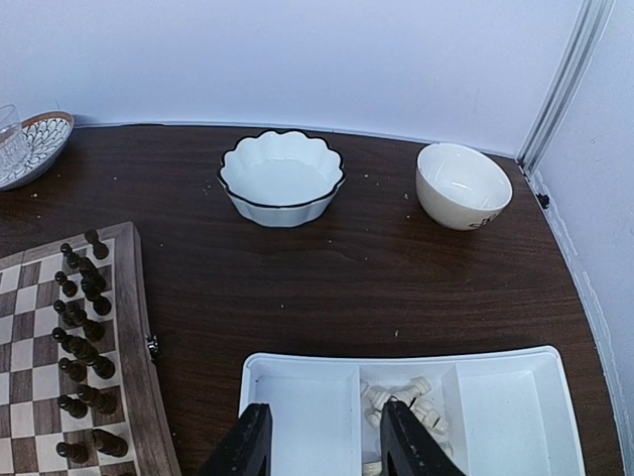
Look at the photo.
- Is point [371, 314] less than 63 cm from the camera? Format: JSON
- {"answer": true}
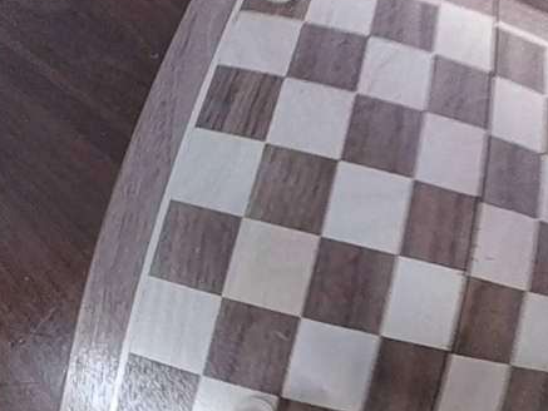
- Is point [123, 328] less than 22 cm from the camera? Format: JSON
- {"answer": true}
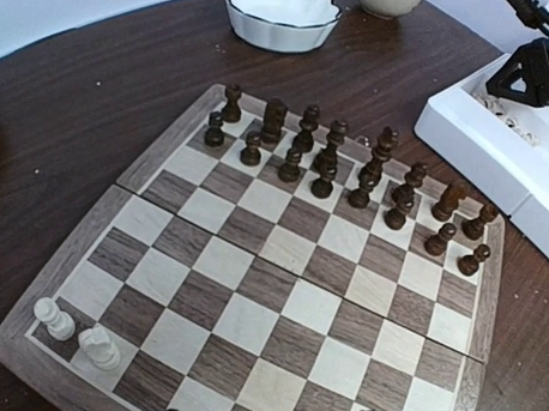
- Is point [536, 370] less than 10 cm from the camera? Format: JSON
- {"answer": false}
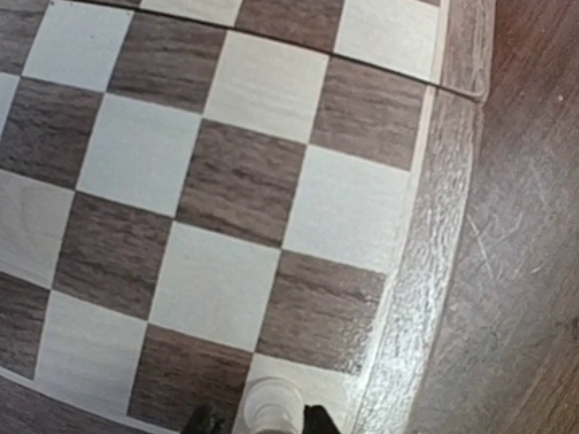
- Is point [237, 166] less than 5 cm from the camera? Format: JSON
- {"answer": false}
